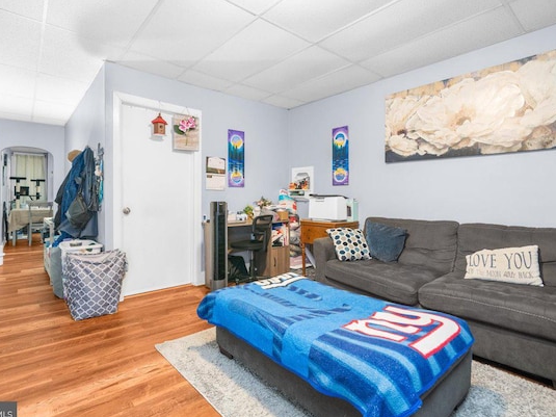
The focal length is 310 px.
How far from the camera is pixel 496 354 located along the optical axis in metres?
2.05

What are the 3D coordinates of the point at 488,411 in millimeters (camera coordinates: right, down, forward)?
(1109, 1065, 1656)

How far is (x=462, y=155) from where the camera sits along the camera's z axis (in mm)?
3055

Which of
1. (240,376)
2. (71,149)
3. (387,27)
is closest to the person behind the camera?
(240,376)

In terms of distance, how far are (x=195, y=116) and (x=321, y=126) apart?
1.77 metres

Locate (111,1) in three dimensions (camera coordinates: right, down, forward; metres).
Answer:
(-1.21, -1.51, 2.23)

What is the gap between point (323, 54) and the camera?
310cm

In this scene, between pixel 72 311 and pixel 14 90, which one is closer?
pixel 72 311

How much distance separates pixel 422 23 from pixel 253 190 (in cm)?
285

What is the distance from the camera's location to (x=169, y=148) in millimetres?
3764

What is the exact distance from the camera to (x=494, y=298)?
2068mm

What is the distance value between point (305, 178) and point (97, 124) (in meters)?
2.82

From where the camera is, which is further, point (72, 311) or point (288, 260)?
point (288, 260)

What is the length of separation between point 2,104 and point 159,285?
13.8ft

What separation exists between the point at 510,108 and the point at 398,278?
1801 mm

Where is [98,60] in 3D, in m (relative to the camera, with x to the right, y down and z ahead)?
(-1.92, -1.57, 3.28)

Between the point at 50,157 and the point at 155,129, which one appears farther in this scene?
the point at 50,157

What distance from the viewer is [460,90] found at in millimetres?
3048

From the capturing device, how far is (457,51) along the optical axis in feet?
9.81

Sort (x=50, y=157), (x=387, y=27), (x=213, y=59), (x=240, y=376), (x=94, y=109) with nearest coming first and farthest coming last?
1. (x=240, y=376)
2. (x=387, y=27)
3. (x=213, y=59)
4. (x=94, y=109)
5. (x=50, y=157)

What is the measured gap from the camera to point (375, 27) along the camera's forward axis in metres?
2.58

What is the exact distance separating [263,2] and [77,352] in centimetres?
291

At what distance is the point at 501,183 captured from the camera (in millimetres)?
2846
